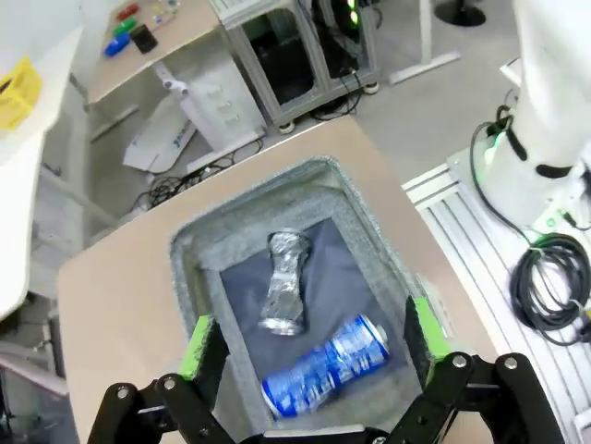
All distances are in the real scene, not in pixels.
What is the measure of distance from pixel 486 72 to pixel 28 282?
7.111 feet

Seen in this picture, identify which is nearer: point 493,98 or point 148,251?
point 148,251

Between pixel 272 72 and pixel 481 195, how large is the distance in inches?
51.58

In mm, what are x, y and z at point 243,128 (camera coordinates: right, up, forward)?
(-267, 504, 1642)

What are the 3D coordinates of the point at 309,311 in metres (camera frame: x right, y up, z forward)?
(0.016, -0.096, 0.374)

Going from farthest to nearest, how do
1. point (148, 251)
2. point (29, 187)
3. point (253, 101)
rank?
1. point (253, 101)
2. point (29, 187)
3. point (148, 251)

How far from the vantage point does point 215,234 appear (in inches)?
16.18

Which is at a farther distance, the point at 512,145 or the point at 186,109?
the point at 186,109

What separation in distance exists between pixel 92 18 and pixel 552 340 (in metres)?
2.92

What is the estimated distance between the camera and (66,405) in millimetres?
1247

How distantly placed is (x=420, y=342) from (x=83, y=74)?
2873mm

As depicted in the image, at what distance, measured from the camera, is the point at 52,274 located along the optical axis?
1393 millimetres

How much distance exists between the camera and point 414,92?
5.184 feet

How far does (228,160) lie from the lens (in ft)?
5.58

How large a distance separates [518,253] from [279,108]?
1287mm

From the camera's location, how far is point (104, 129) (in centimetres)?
218.5

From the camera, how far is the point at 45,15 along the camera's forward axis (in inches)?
65.52

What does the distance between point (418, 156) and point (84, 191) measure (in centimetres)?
203.2

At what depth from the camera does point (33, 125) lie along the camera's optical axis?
3.381 feet

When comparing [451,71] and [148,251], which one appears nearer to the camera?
[148,251]

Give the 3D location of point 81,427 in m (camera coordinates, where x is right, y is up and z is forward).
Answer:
(-0.333, -0.312, 0.376)

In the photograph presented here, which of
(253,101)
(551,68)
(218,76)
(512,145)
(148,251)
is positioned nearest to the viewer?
(551,68)

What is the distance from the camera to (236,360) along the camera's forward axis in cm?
36.6
